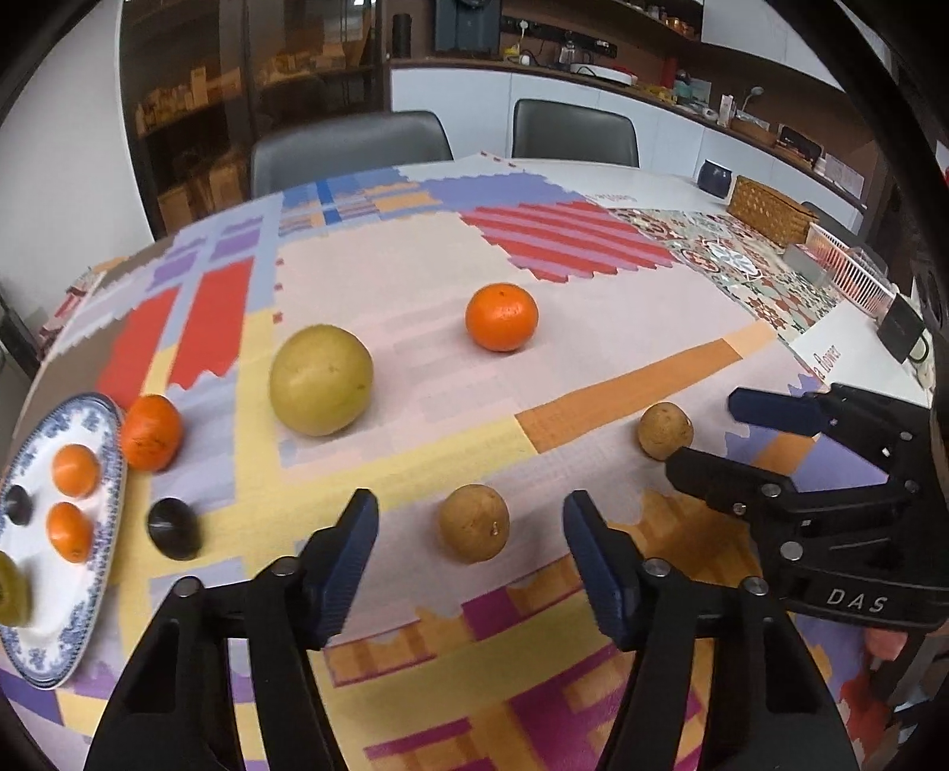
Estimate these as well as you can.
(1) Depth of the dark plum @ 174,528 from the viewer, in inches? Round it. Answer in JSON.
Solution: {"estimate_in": 4}
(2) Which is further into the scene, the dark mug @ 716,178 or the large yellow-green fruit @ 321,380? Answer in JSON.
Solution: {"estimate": "dark mug"}
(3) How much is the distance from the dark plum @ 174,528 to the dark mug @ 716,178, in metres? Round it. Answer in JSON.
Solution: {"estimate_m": 1.07}
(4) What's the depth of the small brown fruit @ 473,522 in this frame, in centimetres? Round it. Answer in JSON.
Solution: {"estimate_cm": 12}
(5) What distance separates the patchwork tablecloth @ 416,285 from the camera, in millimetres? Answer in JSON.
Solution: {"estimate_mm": 250}
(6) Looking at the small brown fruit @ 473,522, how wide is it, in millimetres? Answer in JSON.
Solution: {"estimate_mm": 26}
